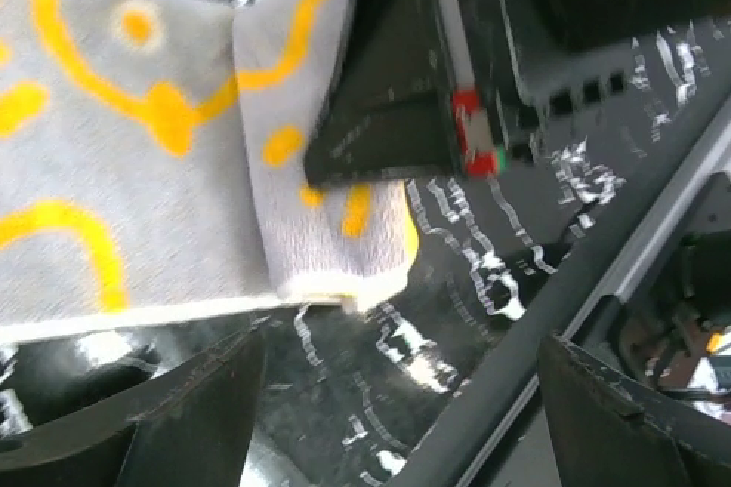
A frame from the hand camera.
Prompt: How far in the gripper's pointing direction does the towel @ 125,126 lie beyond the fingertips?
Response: About 3.5 in

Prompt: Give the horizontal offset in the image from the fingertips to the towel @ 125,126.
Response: Left by 3.9 in

